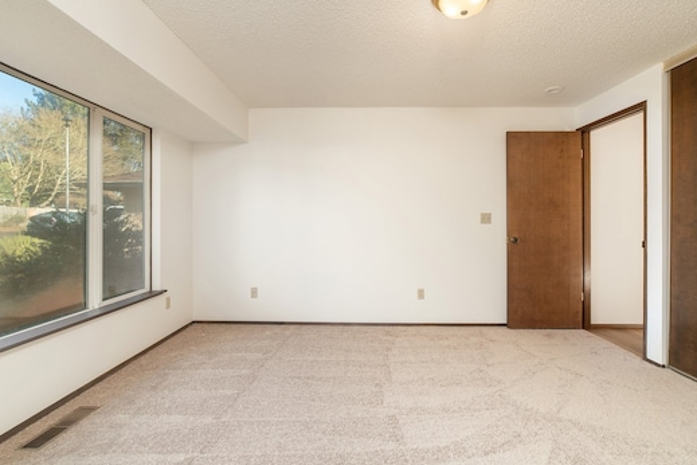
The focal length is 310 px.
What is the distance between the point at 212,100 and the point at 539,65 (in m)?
2.75

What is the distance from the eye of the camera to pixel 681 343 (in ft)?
7.55

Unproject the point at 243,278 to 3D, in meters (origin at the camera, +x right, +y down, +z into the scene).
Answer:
(-1.20, 0.52, 3.59)

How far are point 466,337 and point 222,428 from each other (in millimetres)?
2311

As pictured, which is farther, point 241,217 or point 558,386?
point 241,217

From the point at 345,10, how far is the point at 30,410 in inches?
117

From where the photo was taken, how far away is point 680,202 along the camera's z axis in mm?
2267

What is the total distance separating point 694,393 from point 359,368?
230 cm

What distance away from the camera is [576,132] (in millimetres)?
3236

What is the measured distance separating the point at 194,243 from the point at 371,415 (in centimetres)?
276

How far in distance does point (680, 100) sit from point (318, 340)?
11.8 feet

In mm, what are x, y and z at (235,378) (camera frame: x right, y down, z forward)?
(-837, 1079, 2351)

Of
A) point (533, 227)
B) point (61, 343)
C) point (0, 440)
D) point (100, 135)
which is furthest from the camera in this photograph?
point (533, 227)

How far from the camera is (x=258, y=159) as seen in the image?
3.52m

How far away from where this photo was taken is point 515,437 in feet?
5.51

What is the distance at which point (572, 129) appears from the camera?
335cm

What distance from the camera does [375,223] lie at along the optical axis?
3.48m

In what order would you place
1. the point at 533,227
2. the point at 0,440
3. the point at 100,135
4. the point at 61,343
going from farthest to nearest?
the point at 533,227 > the point at 100,135 > the point at 61,343 > the point at 0,440

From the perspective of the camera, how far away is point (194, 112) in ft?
8.24

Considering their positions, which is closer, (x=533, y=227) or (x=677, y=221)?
(x=677, y=221)

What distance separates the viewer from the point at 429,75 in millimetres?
2582

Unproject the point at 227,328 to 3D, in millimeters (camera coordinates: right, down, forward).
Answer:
(-1317, 1038, 3425)

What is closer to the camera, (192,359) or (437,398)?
(437,398)
